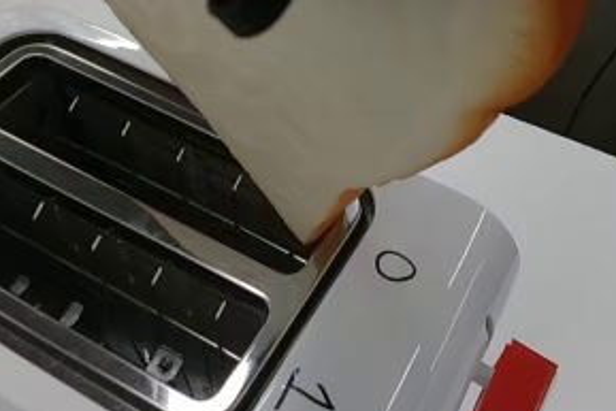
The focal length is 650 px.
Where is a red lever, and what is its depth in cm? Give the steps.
Location: (510, 405)
Edge pixels: (492, 381), (541, 406)
Apparent size = √((541 - 492)² + (406 - 381)²) = 55 px
Actual size ≈ 1.8 cm
Distance = focal length · actual size / apparent size = 650 · 1.8 / 55 = 21.3 cm
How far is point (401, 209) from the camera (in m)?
0.215
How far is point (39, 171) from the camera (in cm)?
22.3
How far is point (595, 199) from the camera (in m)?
0.490
